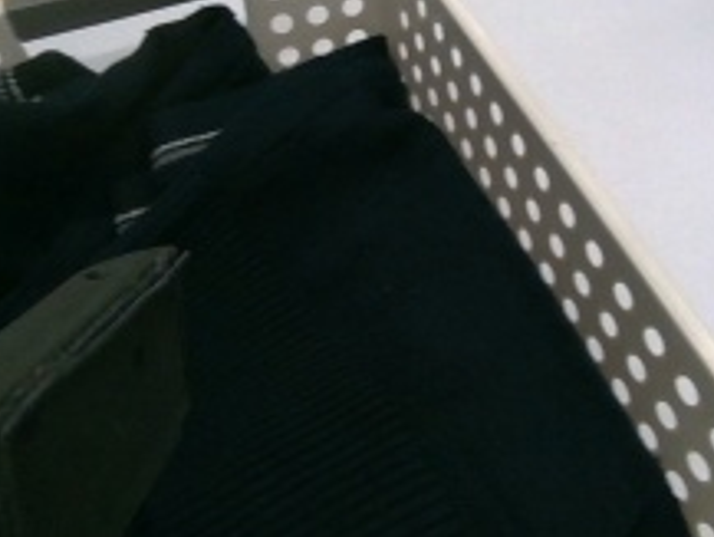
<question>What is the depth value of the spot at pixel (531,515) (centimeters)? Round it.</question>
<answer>Its depth is about 18 cm.</answer>
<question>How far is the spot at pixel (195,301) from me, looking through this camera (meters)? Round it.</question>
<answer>Maybe 0.23 m.</answer>
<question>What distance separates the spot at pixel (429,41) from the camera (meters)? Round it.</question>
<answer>Roughly 0.26 m from the viewpoint.</answer>
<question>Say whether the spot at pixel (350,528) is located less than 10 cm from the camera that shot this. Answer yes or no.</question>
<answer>No</answer>
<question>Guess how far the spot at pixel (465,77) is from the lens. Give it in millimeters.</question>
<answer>Maybe 238 mm.</answer>
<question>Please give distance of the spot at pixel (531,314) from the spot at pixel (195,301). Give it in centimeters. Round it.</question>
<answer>Close to 10 cm.</answer>
